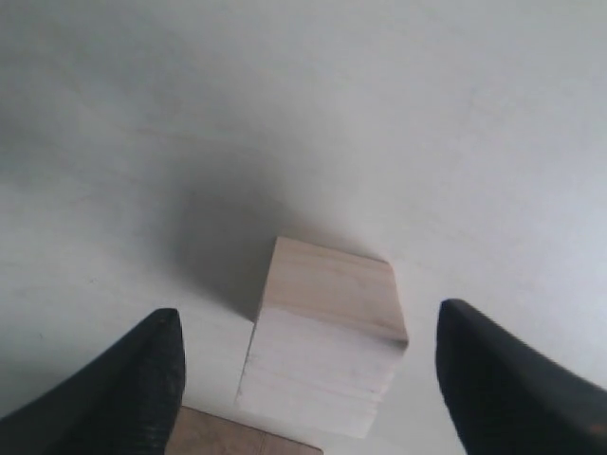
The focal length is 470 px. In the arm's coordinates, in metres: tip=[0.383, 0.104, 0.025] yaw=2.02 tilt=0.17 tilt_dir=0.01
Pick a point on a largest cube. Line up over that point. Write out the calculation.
Largest cube: pixel (329, 340)
Where the gripper would land: (308, 330)
Error right in the picture ≈ 0.006 m
Error up in the picture ≈ -0.003 m
Picture right, in the arm's axes = (cos(yaw), sin(yaw)) = (cos(2.02), sin(2.02)) = (-0.434, 0.901)
Picture up, in the arm's axes = (-sin(yaw), cos(yaw)) = (-0.901, -0.434)
Move = error right · picture right + error up · picture up = 0.006 · (-0.434, 0.901) + (-0.003) · (-0.901, -0.434) = (0.000, 0.007) m
Goal = tip + move = (0.383, 0.104) + (0.000, 0.007) = (0.383, 0.111) m
Distance to move = √(0.000² + 0.007²) = 0.007 m
Already lined up (within 0.02 m)? 0.007 < 0.02, so yes
